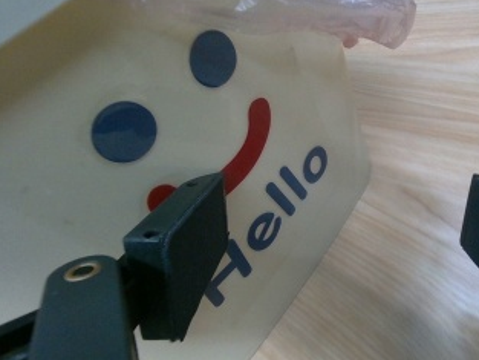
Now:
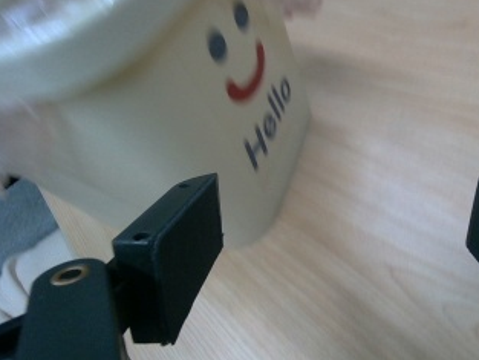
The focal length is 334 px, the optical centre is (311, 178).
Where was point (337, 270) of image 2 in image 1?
out of view
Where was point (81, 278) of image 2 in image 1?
on the gripper
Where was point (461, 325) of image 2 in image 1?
out of view
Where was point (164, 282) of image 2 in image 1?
on the gripper
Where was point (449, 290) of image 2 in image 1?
out of view
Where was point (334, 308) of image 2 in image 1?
out of view
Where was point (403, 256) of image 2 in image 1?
out of view
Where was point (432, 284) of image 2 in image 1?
out of view
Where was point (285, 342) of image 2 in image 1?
out of view
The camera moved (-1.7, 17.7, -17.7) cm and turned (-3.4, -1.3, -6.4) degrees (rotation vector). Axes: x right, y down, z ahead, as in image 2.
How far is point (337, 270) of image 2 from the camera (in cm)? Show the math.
Same point in image 1: out of view, so can't triangulate
Estimated depth: about 18.3 cm
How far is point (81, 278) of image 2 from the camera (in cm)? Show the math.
Same point in image 1: it moves with the camera, so can't triangulate
Estimated depth: about 6.0 cm
